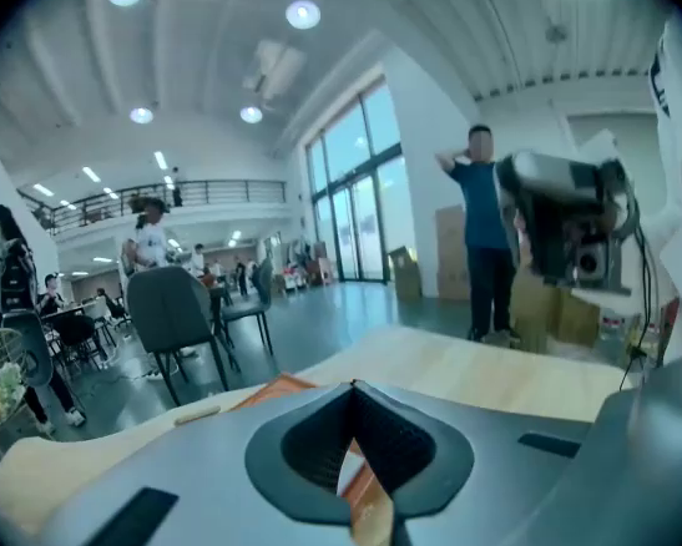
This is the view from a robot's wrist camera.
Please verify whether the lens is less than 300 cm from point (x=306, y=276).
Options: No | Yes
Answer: No
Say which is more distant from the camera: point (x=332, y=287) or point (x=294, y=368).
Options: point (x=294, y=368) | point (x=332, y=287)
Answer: point (x=332, y=287)
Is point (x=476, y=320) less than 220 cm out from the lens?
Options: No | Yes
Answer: Yes
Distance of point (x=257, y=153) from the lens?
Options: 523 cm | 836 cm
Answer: 523 cm
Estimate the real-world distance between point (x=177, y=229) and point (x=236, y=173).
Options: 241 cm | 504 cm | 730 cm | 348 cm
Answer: 241 cm
